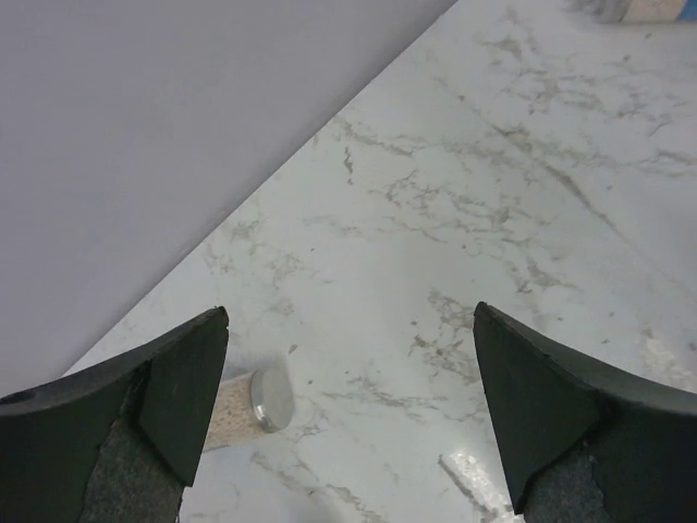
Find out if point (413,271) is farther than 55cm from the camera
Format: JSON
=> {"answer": false}
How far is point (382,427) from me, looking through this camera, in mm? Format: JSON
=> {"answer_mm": 389}
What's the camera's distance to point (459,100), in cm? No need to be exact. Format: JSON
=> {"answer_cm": 43}
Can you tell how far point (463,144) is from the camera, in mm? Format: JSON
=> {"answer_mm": 420}
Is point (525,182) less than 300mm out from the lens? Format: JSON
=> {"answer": false}
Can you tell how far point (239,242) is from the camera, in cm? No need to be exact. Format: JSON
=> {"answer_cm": 48}
